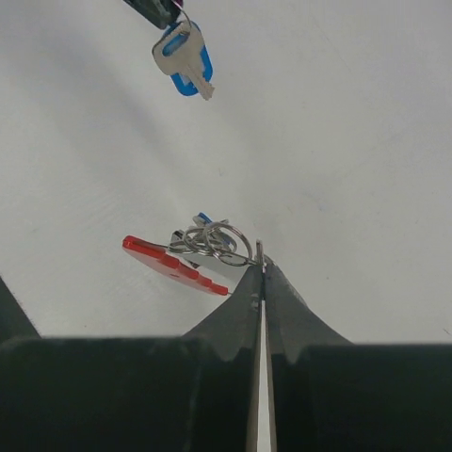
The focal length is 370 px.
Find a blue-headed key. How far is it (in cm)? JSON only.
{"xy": [181, 56], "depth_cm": 15.8}
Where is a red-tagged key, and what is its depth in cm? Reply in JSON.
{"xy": [151, 254], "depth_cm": 17.6}
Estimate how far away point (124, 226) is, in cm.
35.9
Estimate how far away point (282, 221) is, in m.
0.399
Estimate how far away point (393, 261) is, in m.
0.424
